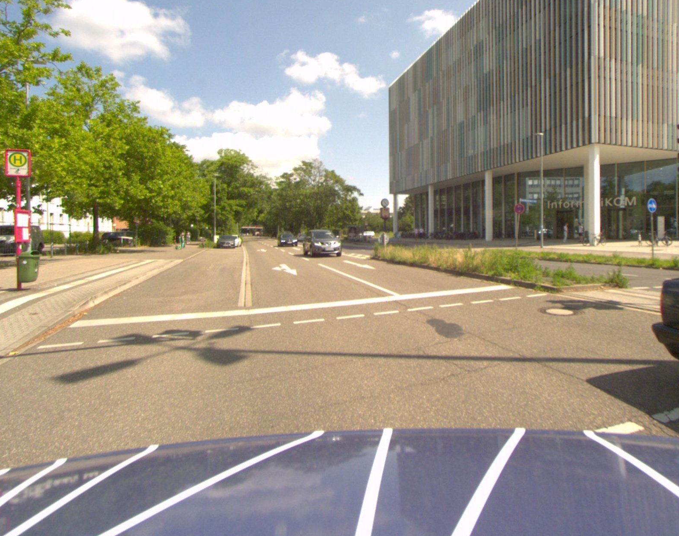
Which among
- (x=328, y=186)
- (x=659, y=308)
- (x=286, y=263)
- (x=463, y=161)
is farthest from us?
(x=328, y=186)

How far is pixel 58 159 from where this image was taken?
15.8 metres

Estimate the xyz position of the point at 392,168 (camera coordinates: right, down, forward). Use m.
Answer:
(10.05, -18.06, 69.34)

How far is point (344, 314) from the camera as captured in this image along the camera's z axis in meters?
8.08

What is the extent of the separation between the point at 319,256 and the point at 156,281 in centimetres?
1224

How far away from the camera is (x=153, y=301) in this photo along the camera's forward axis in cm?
1034

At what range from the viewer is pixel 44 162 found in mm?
15063

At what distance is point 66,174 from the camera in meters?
15.8

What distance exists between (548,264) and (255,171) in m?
57.3

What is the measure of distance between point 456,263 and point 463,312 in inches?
207

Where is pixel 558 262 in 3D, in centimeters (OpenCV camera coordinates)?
(1110, -24, 1846)

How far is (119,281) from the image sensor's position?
12920 millimetres

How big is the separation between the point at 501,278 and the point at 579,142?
86.1 feet

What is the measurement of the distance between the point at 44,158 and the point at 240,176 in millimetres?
59319

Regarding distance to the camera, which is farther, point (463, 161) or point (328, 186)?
point (328, 186)

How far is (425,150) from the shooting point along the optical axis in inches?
2200

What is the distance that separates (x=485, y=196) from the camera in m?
50.2

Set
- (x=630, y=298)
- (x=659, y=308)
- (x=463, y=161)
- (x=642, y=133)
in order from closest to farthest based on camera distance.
(x=659, y=308) → (x=630, y=298) → (x=642, y=133) → (x=463, y=161)

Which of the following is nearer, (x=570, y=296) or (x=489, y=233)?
(x=570, y=296)

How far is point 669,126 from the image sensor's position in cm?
2873

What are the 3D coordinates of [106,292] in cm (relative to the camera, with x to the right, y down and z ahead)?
(-576, 55, 1081)

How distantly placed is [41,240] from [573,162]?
44.7 metres

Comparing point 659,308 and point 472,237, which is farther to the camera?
point 472,237
